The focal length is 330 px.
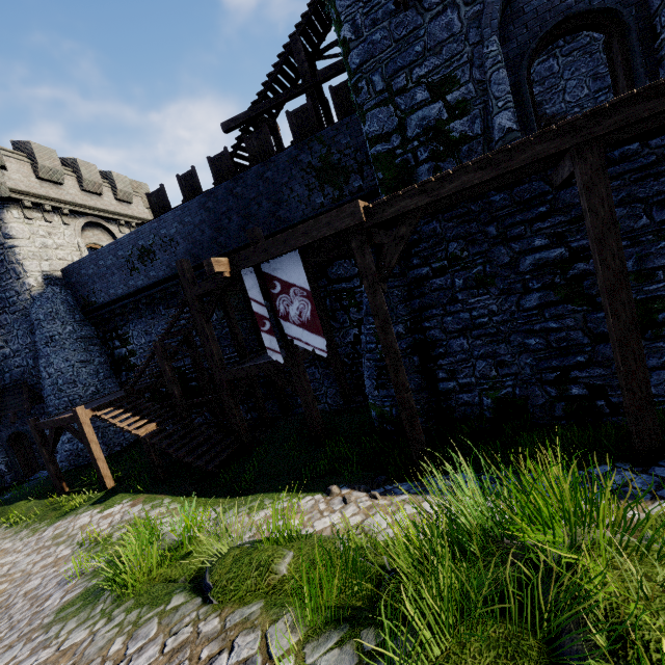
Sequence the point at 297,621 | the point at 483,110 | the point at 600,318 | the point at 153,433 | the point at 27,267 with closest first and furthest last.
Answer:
the point at 297,621
the point at 600,318
the point at 483,110
the point at 153,433
the point at 27,267

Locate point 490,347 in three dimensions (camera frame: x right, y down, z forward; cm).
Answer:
(389, 37, 816)

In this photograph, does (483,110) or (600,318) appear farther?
(483,110)

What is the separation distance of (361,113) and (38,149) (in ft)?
61.0

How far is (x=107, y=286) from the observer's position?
16906 mm

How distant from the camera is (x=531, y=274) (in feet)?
25.3

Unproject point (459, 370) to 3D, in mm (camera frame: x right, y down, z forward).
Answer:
(3254, 970, 8500)

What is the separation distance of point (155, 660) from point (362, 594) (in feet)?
6.66

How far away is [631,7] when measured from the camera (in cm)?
715

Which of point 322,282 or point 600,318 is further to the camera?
point 322,282

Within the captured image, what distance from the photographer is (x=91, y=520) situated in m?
10.1

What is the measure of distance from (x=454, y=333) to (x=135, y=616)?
787 cm

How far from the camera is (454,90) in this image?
810 cm

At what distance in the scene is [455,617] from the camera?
2.02 metres

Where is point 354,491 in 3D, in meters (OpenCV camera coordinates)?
(0.49, 3.47, 7.23)

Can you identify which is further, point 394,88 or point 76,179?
point 76,179

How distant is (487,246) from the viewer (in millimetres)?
8156

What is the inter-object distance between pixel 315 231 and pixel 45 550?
37.5 feet

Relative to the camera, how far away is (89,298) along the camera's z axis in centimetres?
1755

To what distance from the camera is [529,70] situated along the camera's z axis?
810cm

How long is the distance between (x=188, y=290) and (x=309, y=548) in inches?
381

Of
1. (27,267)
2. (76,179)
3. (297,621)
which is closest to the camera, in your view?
(297,621)

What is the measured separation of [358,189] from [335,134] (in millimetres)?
2046
